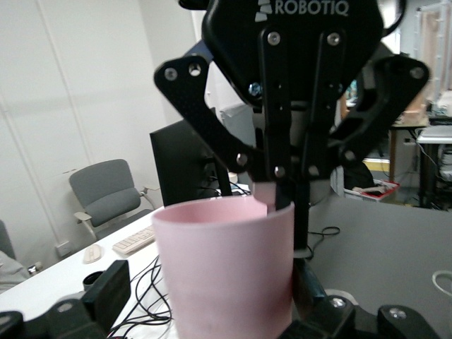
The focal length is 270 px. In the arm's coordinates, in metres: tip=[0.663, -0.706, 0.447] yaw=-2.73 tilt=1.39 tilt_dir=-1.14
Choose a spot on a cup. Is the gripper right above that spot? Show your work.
Cup: at (227, 252)
Where the gripper would land: below the picture
Gap right in the picture ≈ 0.016 m
Gap up in the picture ≈ -0.042 m (measured in the arm's xy plane; from this camera angle, the point appears above the landing spot)
Picture right, in the arm's axes = (cos(yaw), sin(yaw)) = (cos(-2.73), sin(-2.73)) = (-0.916, -0.400)
Picture up, in the arm's axes = (-sin(yaw), cos(yaw)) = (0.400, -0.916)
Move = gap right × picture right + gap up × picture up = 0.016 × (-0.916, -0.400) + (-0.042) × (0.400, -0.916) = (-0.031, 0.032) m
Target = tip + move = (0.663, -0.706) + (-0.031, 0.032) = (0.632, -0.674) m
Length of the move = √((-0.031)² + 0.032²) = 0.045 m
Lined up (within 0.02 m)? 0.045 ≥ 0.02, so no
